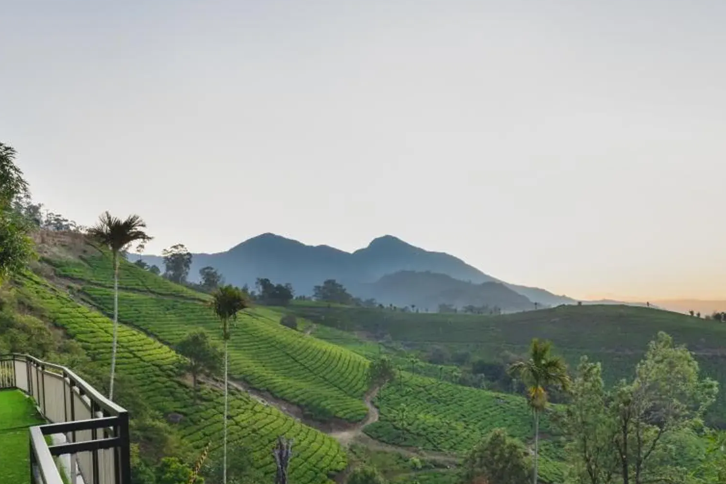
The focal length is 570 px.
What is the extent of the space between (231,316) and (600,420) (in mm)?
16346

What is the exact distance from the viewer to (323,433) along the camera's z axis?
1732 inches

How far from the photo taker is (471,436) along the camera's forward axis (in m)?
47.1

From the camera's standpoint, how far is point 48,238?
6975 cm

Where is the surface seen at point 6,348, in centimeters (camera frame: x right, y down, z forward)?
(-1686, 526, 2674)

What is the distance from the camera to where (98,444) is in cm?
269

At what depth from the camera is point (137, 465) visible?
24069 mm

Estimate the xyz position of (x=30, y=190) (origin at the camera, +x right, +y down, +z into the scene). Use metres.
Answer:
(-8.78, -1.18, 15.58)

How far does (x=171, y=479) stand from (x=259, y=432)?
14.2 m

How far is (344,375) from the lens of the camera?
6077cm

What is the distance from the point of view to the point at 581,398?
952 inches

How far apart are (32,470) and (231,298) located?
65.1 ft

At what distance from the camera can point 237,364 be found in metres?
49.6

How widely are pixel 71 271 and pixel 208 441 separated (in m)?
37.9

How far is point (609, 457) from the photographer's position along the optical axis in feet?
76.8

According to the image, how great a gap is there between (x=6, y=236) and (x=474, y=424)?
4674 cm

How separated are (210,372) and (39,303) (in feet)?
50.1

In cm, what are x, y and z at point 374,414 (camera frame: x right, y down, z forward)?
(106, 1674, 5202)
